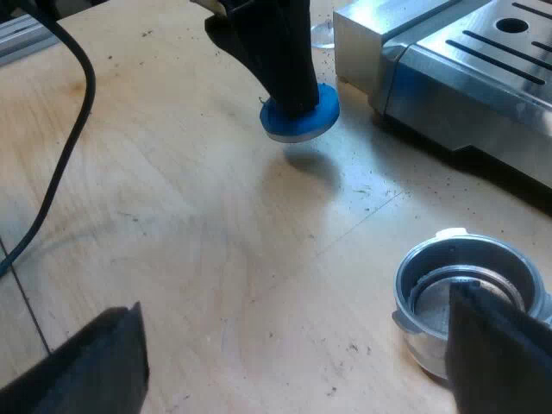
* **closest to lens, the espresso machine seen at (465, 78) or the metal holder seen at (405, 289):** metal holder
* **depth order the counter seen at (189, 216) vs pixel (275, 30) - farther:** counter seen at (189, 216)
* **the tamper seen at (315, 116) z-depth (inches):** 12.6
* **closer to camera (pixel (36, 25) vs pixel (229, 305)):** pixel (229, 305)
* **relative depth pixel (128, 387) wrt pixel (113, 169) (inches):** -10.7
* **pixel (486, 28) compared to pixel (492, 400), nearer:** pixel (492, 400)
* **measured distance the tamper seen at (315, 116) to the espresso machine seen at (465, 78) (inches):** 3.5
